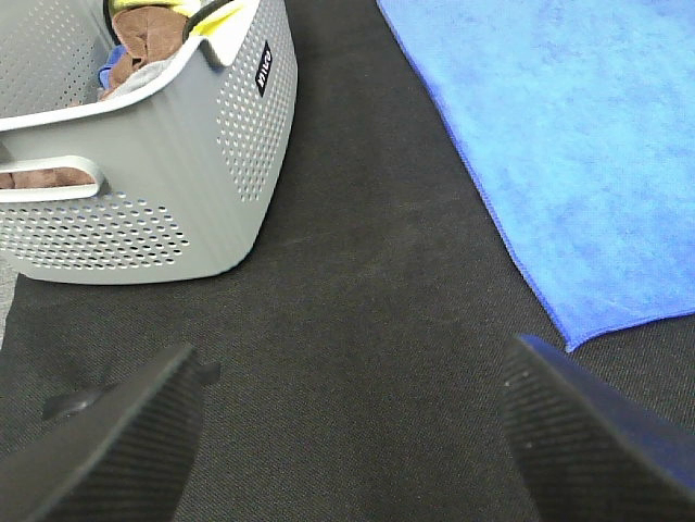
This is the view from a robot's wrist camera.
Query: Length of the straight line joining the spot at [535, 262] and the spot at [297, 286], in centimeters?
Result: 19.0
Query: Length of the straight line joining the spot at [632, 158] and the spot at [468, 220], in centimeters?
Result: 15.6
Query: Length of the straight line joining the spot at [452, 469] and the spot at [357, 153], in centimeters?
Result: 30.3
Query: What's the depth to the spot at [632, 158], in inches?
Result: 18.5
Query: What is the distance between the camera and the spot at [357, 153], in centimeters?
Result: 52.9
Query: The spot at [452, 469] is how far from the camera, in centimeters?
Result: 33.6
